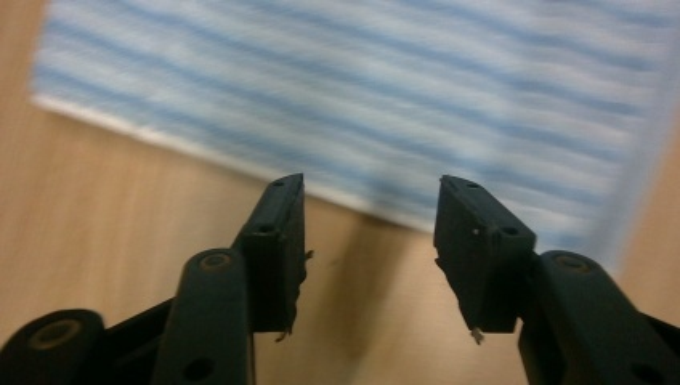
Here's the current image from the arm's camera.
Pixel <491, 69> is at a depth of 15 cm.
Checking pixel <294, 196> against pixel <623, 159>, the farther from the camera turns out to be pixel <623, 159>.
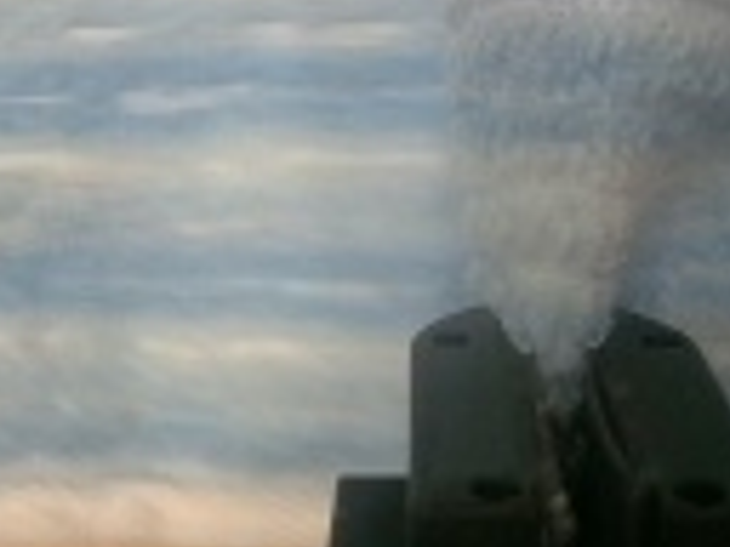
Pixel <670, 59> is at a depth of 11 cm.
Checking pixel <156, 538> against pixel <516, 498>, the farther from the camera turns out to be pixel <156, 538>.
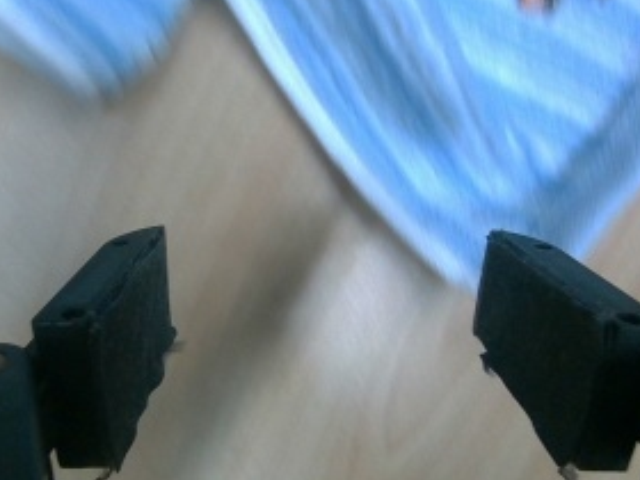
Pixel <328, 142> is at a depth of 15 cm.
Checking pixel <515, 254> against pixel <184, 28>, the farther from the camera turns out to be pixel <184, 28>.
